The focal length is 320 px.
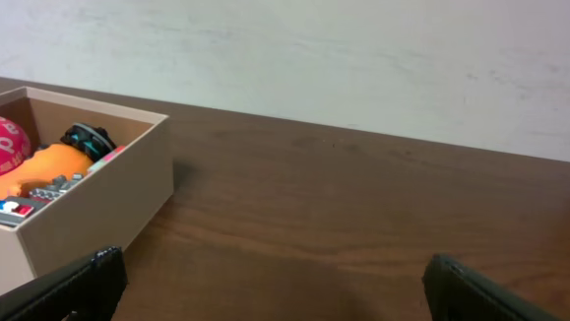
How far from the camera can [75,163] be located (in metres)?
0.309

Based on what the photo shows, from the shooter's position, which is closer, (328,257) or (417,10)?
(328,257)

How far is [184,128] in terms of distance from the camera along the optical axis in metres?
0.542

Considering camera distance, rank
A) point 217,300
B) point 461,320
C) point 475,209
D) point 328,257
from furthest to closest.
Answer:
point 475,209 → point 328,257 → point 217,300 → point 461,320

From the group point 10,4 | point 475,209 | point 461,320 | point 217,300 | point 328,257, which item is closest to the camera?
point 461,320

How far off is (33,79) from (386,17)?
697mm

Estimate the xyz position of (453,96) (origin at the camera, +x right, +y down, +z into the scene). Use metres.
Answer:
(0.299, -0.114, 0.579)

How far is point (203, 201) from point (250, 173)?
88 millimetres

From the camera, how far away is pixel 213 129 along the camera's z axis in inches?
21.85

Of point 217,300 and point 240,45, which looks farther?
point 240,45

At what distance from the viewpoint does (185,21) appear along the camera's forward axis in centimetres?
54.9

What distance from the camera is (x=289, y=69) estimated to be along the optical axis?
0.578m

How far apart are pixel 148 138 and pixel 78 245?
110mm

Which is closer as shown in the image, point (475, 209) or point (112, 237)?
point (112, 237)

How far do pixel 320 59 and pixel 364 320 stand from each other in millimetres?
427

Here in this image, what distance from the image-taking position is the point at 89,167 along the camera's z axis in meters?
0.317

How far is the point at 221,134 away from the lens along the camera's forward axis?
1.772 feet

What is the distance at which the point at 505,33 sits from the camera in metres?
0.519

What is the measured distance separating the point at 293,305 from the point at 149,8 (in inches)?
21.00

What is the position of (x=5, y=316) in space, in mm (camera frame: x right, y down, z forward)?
(-53, 29, 58)

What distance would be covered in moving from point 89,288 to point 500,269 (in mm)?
397

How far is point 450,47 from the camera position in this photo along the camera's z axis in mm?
536

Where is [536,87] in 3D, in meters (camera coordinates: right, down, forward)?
(0.428, -0.126, 0.558)
